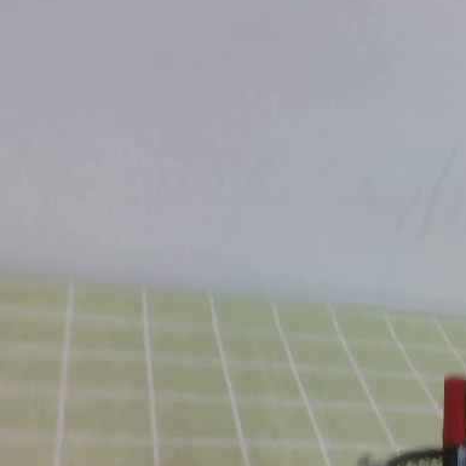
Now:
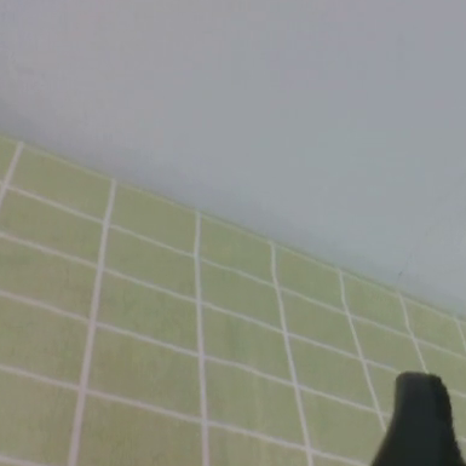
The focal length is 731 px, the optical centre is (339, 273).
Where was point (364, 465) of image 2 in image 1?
[367, 447]
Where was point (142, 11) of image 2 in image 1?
[130, 167]
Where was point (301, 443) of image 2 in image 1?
[317, 442]
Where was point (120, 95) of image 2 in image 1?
[131, 228]
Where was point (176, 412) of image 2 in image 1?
[222, 442]
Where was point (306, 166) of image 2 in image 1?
[281, 237]
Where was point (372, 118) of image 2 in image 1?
[319, 188]
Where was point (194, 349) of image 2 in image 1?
[227, 397]
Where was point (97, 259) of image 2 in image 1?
[145, 352]
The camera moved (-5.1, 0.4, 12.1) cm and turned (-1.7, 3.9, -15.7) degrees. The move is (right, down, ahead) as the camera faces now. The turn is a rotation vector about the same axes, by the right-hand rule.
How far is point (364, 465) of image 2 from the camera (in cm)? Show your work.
Same point in image 1: (367, 447)
Lens distortion: small
Corrected for the turn = (367, 447) rotated by (1.7, -3.9, 15.7) degrees = (273, 419)
Parallax in x = 273 − 364 = -91 px
Pixels from centre = 273 − 339 = -66 px
Depth = (focal length × move right − pixels from centre × move ahead) / parallax = (731 × (-5.1) − (-66) × 12.1) / (-91) = (-3728.1 − (-798.6)) / (-91) = -2929.5 / (-91) = 32.2 cm
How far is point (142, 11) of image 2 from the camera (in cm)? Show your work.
Same point in image 1: (130, 167)
Lens distortion: small
Corrected for the turn = (130, 167) rotated by (1.7, -3.9, 15.7) degrees = (115, 82)
Parallax in y = 82 − 11 = 71 px
Pixels from centre = 82 − 273 = -191 px
Depth = (focal length × move down − pixels from centre × move ahead) / parallax = (731 × 0.4 − (-191) × 12.1) / 71 = (292.4 − (-2311.1)) / 71 = 2603.5 / 71 = 36.7 cm
